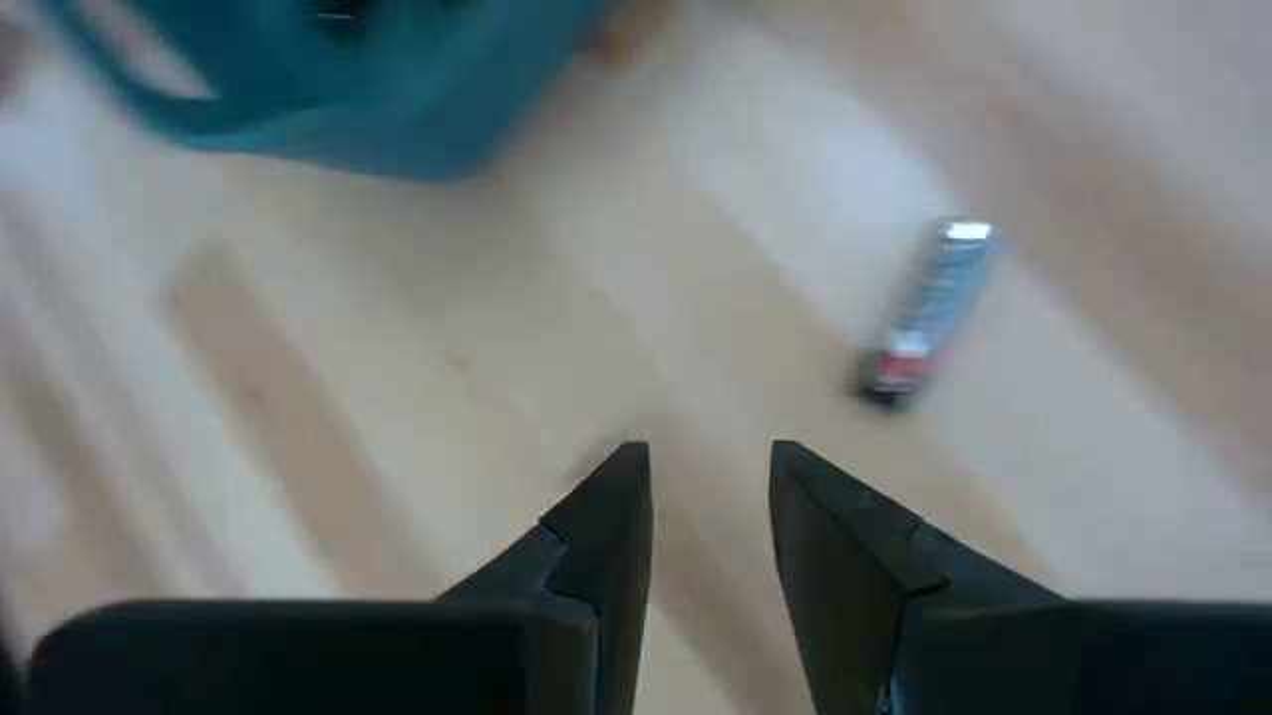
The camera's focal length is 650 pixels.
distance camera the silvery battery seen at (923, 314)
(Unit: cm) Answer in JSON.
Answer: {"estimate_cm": 16.3}
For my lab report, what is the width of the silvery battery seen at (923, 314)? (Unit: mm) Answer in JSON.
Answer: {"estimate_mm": 15}
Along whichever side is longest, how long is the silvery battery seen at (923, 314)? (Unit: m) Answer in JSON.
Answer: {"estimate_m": 0.052}
